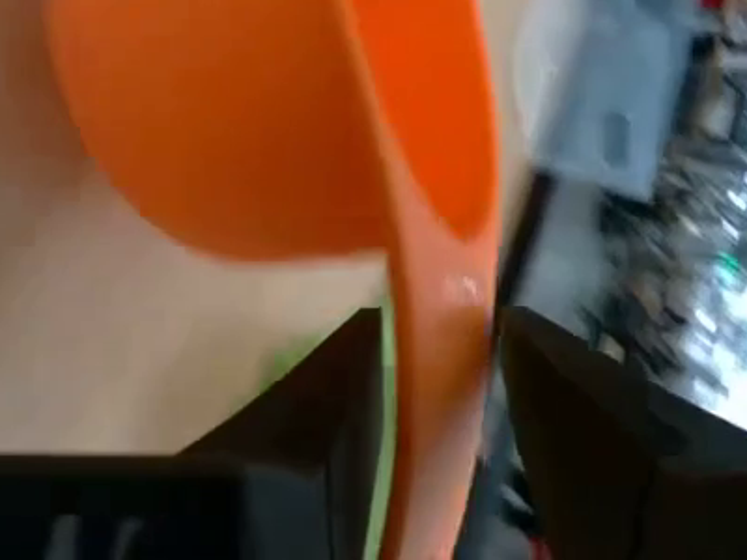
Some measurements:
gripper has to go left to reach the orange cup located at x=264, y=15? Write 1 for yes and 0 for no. 1
